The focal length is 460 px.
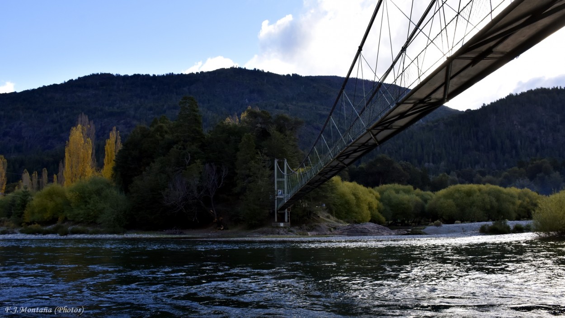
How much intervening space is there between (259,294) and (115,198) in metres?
42.7

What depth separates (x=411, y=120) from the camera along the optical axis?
53.8ft

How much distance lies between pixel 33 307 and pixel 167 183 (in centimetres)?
3988

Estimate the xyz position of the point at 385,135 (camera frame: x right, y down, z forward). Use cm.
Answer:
(410, -96, 1852)

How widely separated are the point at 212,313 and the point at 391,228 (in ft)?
159

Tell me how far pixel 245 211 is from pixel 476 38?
3527 cm

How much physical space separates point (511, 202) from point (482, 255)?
4773cm

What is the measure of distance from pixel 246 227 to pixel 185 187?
7.08m

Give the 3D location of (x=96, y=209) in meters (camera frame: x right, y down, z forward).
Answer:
(-19.85, 5.35, 49.53)

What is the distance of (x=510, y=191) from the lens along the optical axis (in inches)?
2464

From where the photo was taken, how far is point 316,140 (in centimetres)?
3288

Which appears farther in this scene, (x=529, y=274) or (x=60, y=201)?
(x=60, y=201)

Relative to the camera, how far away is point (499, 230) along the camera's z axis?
35875 mm

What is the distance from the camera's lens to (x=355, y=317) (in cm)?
736

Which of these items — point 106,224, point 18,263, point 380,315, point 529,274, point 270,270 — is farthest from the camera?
point 106,224

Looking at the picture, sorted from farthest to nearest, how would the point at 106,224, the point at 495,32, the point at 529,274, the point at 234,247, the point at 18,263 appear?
the point at 106,224 → the point at 234,247 → the point at 18,263 → the point at 529,274 → the point at 495,32

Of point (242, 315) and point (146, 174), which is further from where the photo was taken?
point (146, 174)

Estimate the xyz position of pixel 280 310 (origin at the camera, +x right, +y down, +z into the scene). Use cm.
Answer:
(-4, 262, 805)

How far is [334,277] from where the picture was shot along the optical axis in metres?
12.1

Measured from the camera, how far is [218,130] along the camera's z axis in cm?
5175

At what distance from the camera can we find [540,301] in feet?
27.3

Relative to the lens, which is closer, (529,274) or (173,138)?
(529,274)

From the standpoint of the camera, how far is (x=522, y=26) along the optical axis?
8758mm
